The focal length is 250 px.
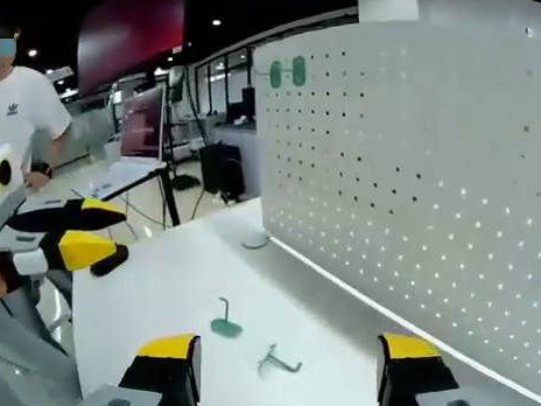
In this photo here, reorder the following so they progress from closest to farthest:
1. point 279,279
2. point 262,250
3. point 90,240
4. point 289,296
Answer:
point 90,240, point 289,296, point 279,279, point 262,250

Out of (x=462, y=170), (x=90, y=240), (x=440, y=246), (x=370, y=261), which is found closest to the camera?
(x=90, y=240)

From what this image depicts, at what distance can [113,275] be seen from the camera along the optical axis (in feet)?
1.324

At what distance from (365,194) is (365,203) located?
12 millimetres

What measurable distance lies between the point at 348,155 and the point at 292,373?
269mm

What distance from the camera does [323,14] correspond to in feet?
9.947

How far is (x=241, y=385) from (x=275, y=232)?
11.84 inches

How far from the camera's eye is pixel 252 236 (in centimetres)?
51.5

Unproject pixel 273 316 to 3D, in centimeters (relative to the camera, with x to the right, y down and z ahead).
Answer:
(0.2, 15.8, 31.7)

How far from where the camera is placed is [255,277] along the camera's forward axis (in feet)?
1.305

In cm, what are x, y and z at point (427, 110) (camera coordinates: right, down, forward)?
(14.7, -9.3, 19.0)

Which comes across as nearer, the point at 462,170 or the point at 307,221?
the point at 462,170

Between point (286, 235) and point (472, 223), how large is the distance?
32.3cm

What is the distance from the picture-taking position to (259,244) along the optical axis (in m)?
0.483

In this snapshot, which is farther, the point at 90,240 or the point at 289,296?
the point at 289,296

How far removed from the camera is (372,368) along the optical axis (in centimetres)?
22.3

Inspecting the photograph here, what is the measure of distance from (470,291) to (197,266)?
1.401ft

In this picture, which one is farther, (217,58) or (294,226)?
(217,58)

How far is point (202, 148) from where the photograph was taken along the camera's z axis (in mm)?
2657

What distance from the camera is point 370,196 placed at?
27.9cm

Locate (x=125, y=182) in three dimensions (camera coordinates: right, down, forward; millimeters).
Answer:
(-406, -64, 604)

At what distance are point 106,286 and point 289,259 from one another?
0.359m

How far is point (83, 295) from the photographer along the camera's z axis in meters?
0.345
